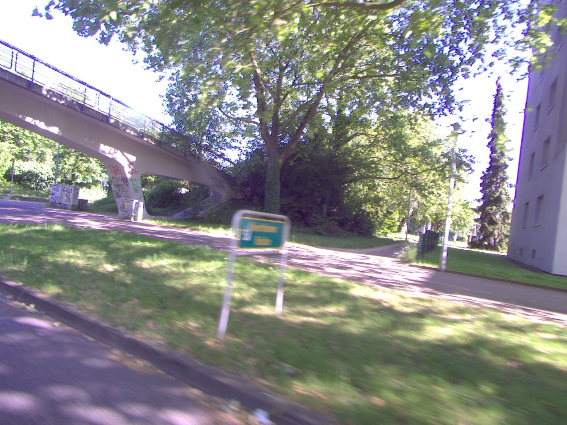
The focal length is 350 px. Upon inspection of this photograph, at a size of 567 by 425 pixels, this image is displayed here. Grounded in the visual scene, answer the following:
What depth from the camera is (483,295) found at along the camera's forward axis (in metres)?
7.83

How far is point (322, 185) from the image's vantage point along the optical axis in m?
25.0

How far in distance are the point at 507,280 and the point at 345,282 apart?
19.5ft

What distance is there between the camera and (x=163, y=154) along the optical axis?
21.6 m

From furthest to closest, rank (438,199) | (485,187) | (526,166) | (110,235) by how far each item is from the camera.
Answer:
1. (485,187)
2. (438,199)
3. (526,166)
4. (110,235)

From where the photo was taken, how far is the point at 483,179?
1197 inches

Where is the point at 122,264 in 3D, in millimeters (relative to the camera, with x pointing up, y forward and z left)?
(-978, 6806, 3129)

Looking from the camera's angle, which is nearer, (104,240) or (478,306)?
(478,306)

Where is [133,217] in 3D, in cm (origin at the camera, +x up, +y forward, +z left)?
(-27, 1799, 768)

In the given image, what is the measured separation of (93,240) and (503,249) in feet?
99.0

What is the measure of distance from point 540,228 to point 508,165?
14.7 meters

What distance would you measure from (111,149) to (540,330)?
62.5 feet

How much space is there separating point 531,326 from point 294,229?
624 inches

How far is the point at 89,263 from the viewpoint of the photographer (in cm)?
678

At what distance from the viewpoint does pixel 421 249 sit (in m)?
12.9

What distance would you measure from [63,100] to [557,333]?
17.7 m

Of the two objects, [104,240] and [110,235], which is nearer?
[104,240]

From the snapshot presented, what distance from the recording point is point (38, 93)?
46.1 ft

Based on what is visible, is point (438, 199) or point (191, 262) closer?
point (191, 262)

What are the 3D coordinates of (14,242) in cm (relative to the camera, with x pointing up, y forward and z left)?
(-63, 775, 589)

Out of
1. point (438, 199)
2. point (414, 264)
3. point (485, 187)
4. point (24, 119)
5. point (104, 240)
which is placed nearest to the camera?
point (104, 240)

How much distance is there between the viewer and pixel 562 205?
13.5 metres

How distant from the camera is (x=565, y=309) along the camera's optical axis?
7386 mm
